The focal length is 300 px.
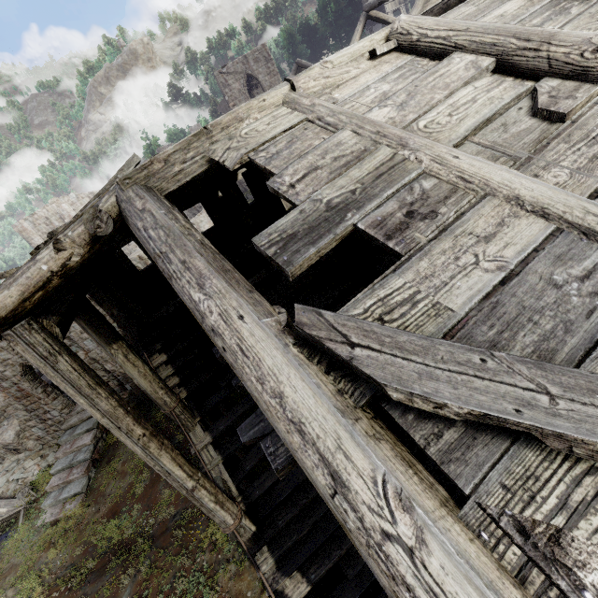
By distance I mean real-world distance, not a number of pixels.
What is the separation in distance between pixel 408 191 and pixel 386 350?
1782 mm

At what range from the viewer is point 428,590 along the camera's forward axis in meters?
1.31

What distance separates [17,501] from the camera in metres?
16.0

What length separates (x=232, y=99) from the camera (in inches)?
1227

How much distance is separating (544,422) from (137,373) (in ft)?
22.9

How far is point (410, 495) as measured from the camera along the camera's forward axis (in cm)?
149

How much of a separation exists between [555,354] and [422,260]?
1033 millimetres

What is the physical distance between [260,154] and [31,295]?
323 cm

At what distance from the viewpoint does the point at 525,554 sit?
4.50ft

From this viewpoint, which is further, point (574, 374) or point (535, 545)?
point (574, 374)

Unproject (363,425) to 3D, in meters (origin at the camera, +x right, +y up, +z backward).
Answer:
(0.38, -0.75, -1.76)

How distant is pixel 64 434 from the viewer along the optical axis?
56.1 feet

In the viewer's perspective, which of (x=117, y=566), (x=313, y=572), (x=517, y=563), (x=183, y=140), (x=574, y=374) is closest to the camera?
(x=517, y=563)

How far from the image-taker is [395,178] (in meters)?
2.95

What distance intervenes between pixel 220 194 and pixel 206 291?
353 inches

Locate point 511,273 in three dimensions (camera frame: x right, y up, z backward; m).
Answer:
(1.55, 0.19, -2.18)

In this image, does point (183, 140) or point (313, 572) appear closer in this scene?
point (183, 140)

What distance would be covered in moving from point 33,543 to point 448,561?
20.1m

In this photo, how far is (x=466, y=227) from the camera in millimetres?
2479

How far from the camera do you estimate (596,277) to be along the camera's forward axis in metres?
2.05

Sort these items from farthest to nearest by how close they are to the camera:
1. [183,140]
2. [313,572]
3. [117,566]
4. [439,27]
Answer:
1. [117,566]
2. [313,572]
3. [439,27]
4. [183,140]

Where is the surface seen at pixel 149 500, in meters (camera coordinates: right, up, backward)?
(-6.46, -8.72, -12.95)

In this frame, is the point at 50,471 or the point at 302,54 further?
the point at 302,54
